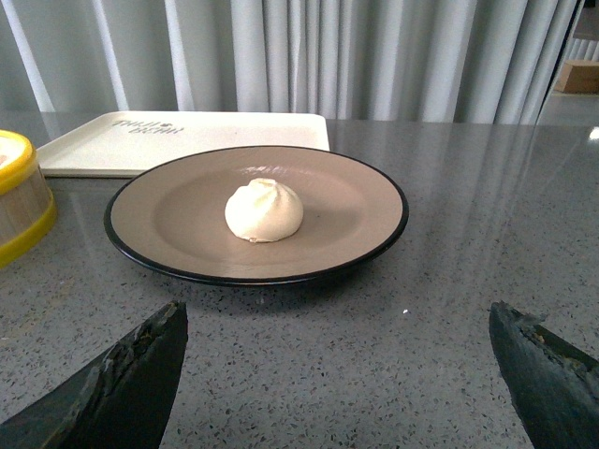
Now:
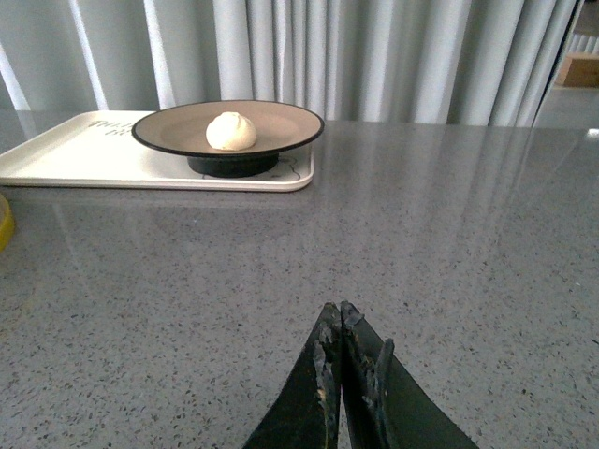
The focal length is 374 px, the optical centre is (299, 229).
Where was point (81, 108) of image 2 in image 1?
[103, 110]
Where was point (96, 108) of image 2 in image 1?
[118, 108]
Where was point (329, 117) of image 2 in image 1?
[341, 116]
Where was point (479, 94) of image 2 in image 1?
[484, 94]
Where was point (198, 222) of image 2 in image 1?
hidden
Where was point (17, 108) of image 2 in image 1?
[42, 110]
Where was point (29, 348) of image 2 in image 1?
[89, 308]
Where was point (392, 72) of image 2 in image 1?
[401, 73]
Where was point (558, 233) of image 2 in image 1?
[564, 215]
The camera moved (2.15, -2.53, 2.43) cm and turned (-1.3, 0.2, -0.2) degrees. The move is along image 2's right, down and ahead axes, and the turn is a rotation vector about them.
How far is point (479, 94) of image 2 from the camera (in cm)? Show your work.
Same point in image 1: (484, 94)
Lens distortion: small
Corrected for the turn = (484, 94) rotated by (1.3, -0.2, 0.2) degrees = (484, 85)
Parallax in y = 85 - 94 = -9 px, too small to triangulate
Depth ≈ 64.3 cm
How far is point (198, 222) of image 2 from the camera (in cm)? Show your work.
Same point in image 1: hidden, so can't triangulate
Depth ≈ 35.3 cm
